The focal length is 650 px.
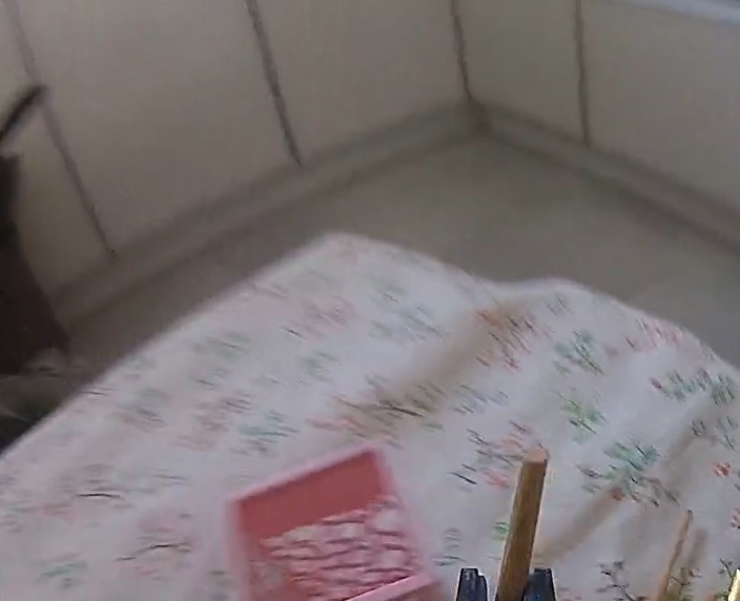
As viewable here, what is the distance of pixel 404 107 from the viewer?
1.346m

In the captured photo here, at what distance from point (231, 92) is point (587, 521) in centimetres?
107.1

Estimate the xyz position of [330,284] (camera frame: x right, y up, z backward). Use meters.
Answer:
(-0.033, 0.014, -0.543)

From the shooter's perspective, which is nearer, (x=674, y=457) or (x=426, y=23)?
(x=674, y=457)

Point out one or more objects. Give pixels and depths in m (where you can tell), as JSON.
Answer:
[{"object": "cream floral-print cloth", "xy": [111, 481], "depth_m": 0.425}, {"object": "small pink perforated plastic basket", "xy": [327, 576], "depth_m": 0.258}, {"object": "single slender tan bamboo chopstick", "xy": [523, 523]}]

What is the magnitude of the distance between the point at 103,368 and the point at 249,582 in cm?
93.3

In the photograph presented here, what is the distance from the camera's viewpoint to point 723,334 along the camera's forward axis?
0.752 m

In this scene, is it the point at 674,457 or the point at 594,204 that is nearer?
the point at 674,457

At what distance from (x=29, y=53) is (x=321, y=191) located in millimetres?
673

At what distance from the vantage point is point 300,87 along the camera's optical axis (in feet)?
4.012

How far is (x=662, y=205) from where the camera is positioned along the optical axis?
3.319 ft

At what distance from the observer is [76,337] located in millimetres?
1176

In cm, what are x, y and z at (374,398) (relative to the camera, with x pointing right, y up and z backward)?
(0.3, -6.3, -41.5)

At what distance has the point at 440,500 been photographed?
34.8cm

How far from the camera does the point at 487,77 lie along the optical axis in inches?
50.63

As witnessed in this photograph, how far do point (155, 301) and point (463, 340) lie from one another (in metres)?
0.889

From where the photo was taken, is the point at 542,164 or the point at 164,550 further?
the point at 542,164

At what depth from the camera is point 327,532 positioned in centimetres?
26.9
